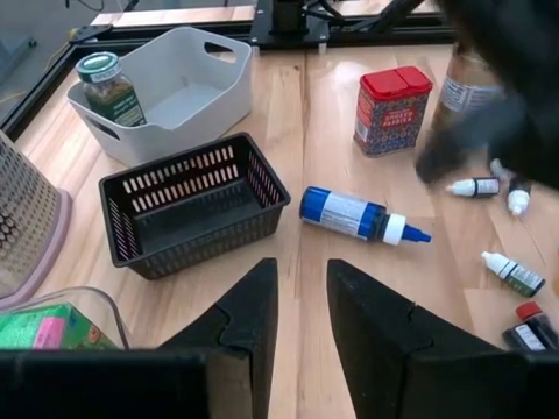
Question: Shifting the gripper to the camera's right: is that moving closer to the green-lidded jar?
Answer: No

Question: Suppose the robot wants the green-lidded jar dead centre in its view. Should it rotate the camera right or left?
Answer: Left

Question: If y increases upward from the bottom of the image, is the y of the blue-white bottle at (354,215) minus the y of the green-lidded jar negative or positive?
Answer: Negative

